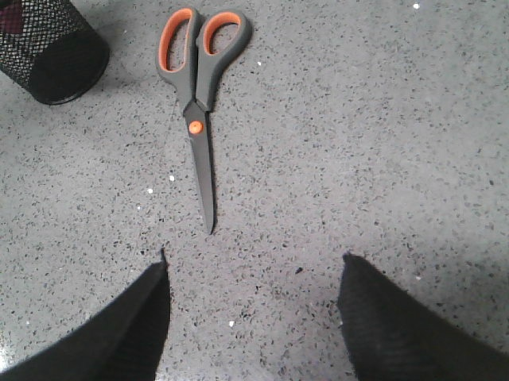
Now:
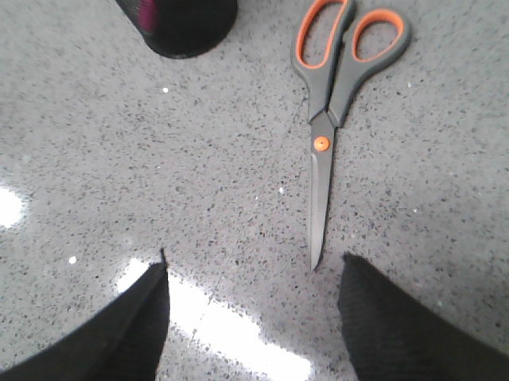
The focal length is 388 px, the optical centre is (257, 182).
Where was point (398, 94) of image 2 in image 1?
[252, 72]
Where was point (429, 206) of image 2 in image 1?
[297, 149]
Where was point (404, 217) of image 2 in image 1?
[279, 165]
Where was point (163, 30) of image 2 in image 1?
[41, 78]
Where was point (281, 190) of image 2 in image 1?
[171, 177]
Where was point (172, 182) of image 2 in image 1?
[73, 203]
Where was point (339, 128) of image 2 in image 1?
[210, 113]
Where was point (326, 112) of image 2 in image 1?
[195, 102]
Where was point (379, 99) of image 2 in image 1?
[238, 81]
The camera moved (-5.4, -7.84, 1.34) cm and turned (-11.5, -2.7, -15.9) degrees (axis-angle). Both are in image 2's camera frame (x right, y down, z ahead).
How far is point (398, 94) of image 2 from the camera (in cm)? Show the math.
Match in image 1: (252, 72)
Lens distortion: small
Corrected for the turn = (252, 72) rotated by (11.5, 2.7, 15.9) degrees = (315, -12)
Disparity in y = -12 − 94 = -106 px
Pixels from centre = -12 − 182 = -194 px
Depth = (focal length × move down − pixels from centre × move ahead) / disparity = (388 × (-7.84) − (-194) × 1.34) / (-106) = (-3041.92 − (-259.96)) / (-106) = -2781.96 / (-106) = 26.2 cm
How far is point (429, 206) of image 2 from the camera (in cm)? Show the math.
Match in image 1: (297, 149)
Lens distortion: small
Corrected for the turn = (297, 149) rotated by (11.5, 2.7, 15.9) degrees = (336, 84)
Disparity in y = 84 − 206 = -122 px
Pixels from centre = 84 − 182 = -98 px
Depth = (focal length × move down − pixels from centre × move ahead) / disparity = (388 × (-7.84) − (-98) × 1.34) / (-122) = (-3041.92 − (-131.32)) / (-122) = -2910.6 / (-122) = 23.9 cm
